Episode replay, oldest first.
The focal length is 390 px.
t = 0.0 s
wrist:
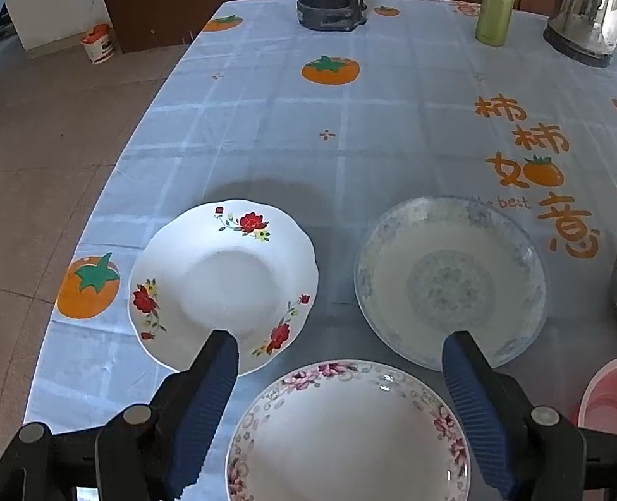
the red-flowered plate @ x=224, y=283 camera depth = 0.362 metres
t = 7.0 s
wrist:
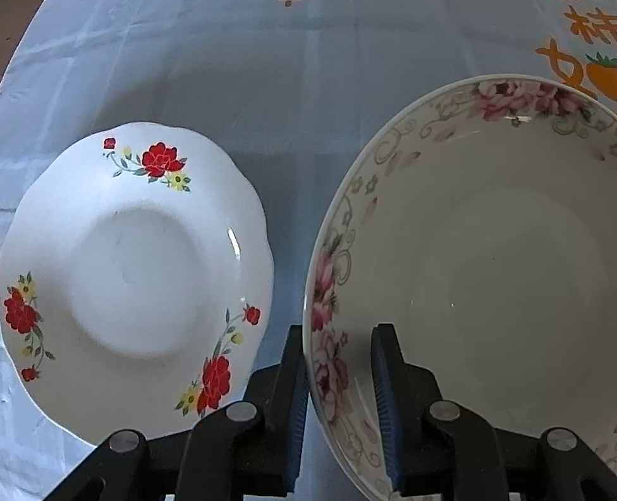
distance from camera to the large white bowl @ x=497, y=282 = 0.136 metres
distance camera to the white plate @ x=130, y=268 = 0.210 metres
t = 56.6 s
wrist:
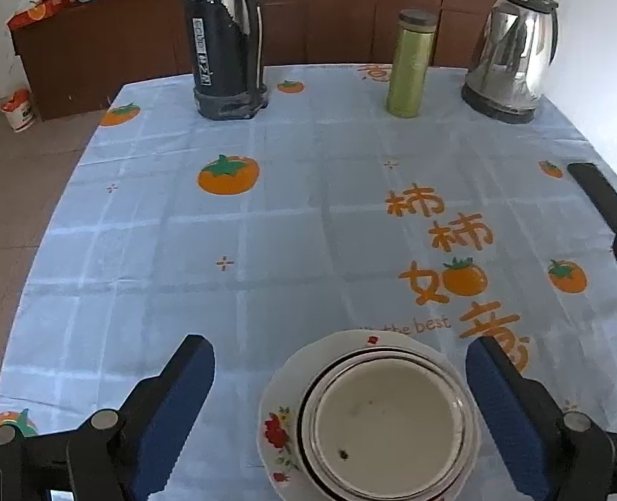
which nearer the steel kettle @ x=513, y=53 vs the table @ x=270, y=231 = the table
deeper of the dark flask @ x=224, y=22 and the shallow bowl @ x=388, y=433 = the dark flask
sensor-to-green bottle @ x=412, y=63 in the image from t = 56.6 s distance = 0.558 metres
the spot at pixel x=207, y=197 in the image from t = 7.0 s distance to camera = 0.200 metres
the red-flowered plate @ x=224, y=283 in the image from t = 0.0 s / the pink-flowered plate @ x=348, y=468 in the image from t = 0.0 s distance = 0.200 metres
